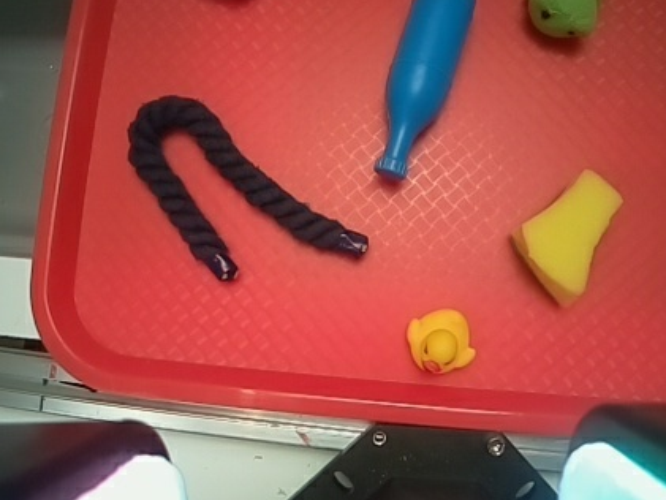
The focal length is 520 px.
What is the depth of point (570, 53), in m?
0.29
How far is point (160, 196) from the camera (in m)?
0.29
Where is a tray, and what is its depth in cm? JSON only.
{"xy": [113, 339], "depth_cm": 28.6}
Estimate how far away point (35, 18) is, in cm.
31.6
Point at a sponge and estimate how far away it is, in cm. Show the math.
Location: (568, 238)
Edges: (533, 276), (620, 200)
Size in the image = sqrt((620 - 533)^2 + (276 - 200)^2) = 116 px
Real size: about 6.2 cm
Depth = focal length * real size / size in the image = 520 * 6.2 / 116 = 27.8 cm
